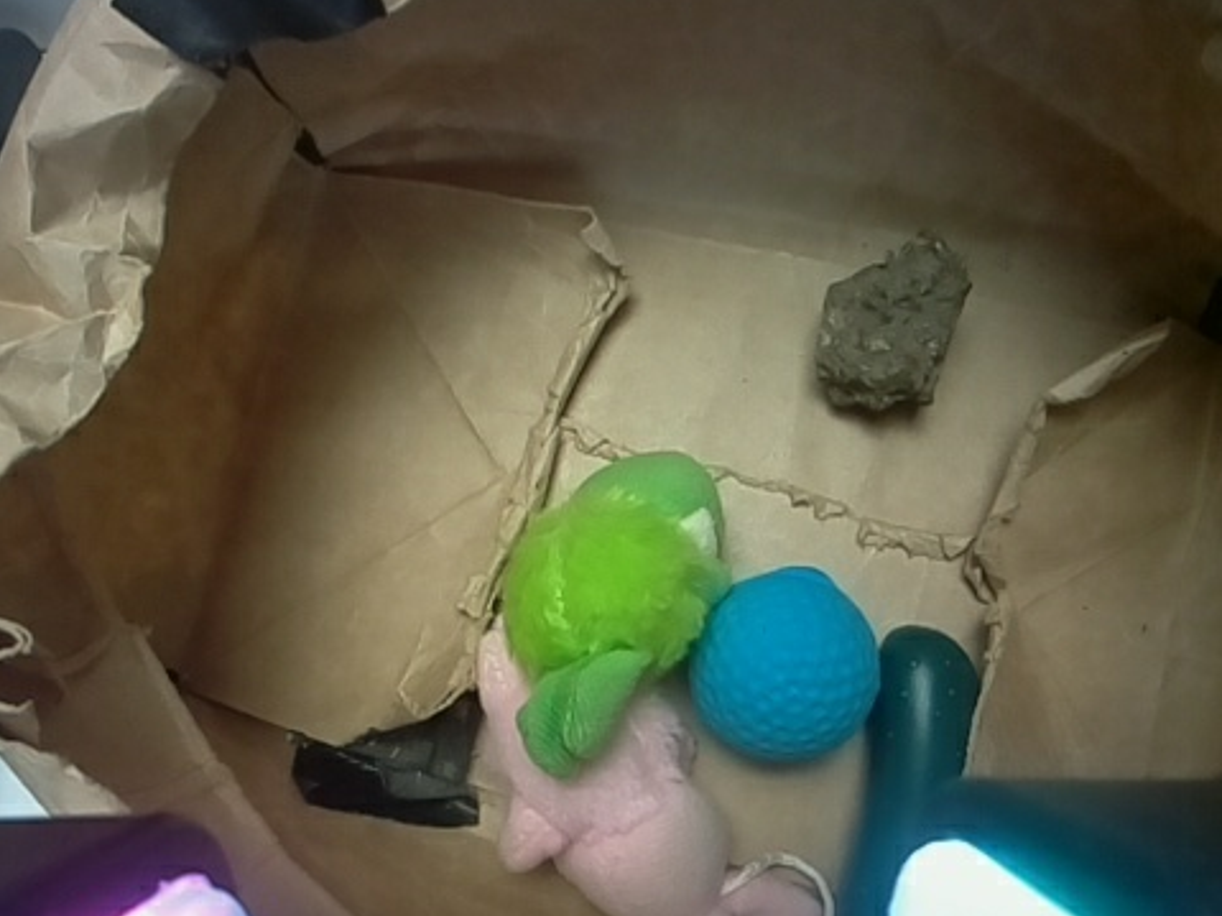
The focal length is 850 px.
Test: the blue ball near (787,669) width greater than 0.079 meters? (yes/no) no
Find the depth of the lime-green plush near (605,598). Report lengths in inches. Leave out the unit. 6.3
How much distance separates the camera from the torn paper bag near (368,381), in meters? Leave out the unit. 0.230
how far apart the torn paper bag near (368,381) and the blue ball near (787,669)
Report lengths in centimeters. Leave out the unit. 13.4
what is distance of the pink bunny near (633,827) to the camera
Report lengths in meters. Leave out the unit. 0.175
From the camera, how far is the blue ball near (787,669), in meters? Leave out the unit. 0.170
